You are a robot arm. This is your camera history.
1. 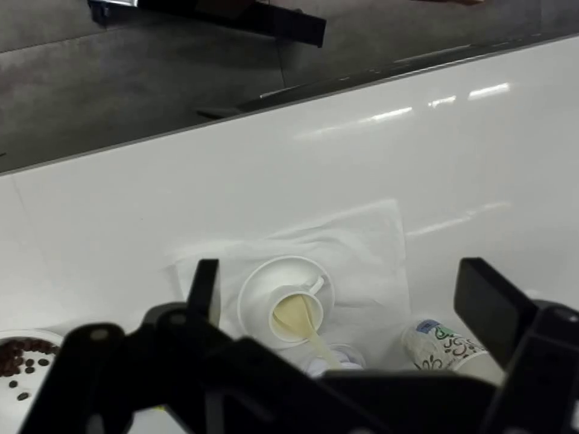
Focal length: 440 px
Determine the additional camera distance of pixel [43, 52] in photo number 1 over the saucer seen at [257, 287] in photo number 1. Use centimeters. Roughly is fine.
The range offset of pixel [43, 52] in photo number 1 beyond the saucer seen at [257, 287] in photo number 1 is 57 cm.
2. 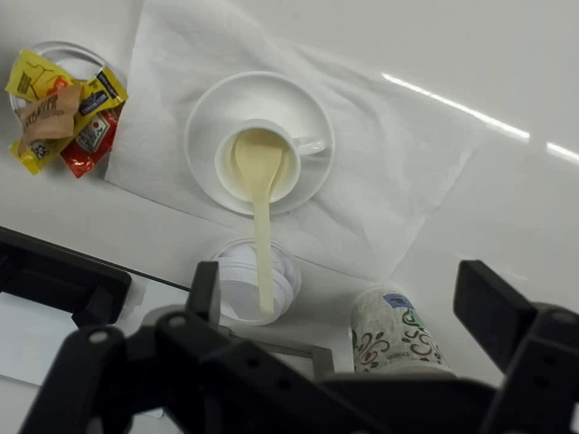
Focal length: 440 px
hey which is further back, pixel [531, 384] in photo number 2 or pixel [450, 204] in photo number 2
Between pixel [531, 384] in photo number 2 and pixel [450, 204] in photo number 2, the greater distance from the camera belongs to pixel [450, 204] in photo number 2.
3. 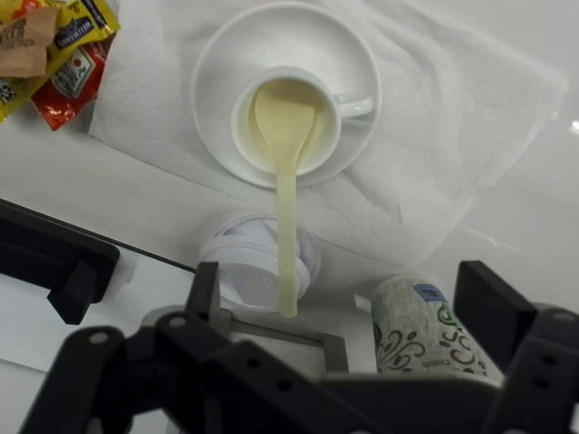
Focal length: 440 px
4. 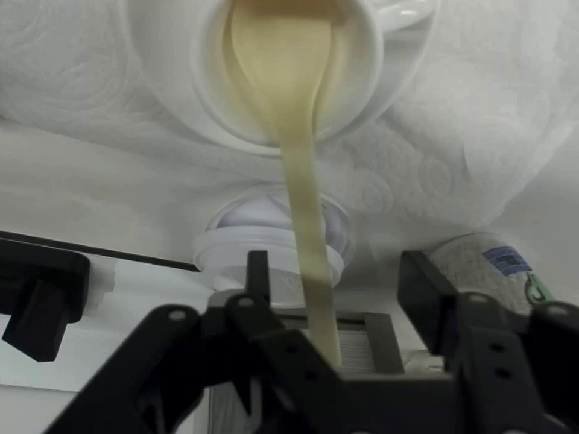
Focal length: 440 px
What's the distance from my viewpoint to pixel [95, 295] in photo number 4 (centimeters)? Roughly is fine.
Pixel [95, 295] in photo number 4 has a depth from the camera of 29 cm.
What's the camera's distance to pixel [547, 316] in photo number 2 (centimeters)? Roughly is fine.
The camera's distance to pixel [547, 316] in photo number 2 comes out to 12 cm.
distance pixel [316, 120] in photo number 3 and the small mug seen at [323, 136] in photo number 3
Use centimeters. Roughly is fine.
Between pixel [316, 120] in photo number 3 and the small mug seen at [323, 136] in photo number 3, the distance is 1 cm.
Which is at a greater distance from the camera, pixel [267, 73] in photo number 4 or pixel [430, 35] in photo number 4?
Of pixel [267, 73] in photo number 4 and pixel [430, 35] in photo number 4, the camera is farther from pixel [430, 35] in photo number 4.
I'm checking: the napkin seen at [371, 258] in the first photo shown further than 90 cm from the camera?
no
